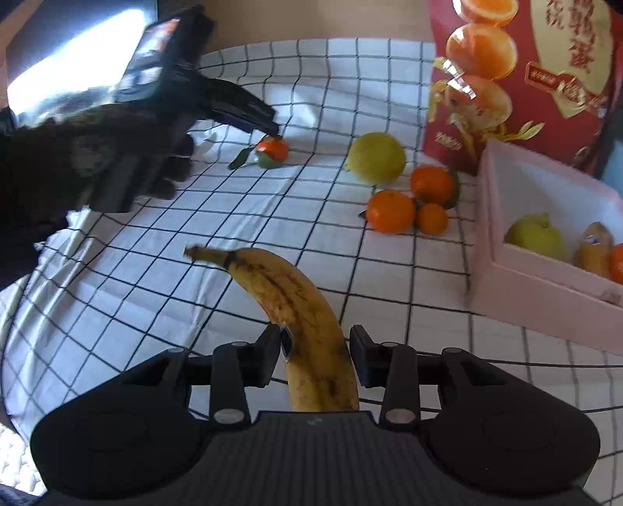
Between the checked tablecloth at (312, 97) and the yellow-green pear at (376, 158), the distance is 16.7 centimetres.
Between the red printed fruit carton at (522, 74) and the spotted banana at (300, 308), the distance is 33.8 centimetres.
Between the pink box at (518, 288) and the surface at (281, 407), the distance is 16.8 centimetres.
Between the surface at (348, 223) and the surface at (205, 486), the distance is 25.4 centimetres.
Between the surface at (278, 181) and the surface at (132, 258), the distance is 19.1 centimetres.
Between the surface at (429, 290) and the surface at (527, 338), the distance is 9.0 centimetres.
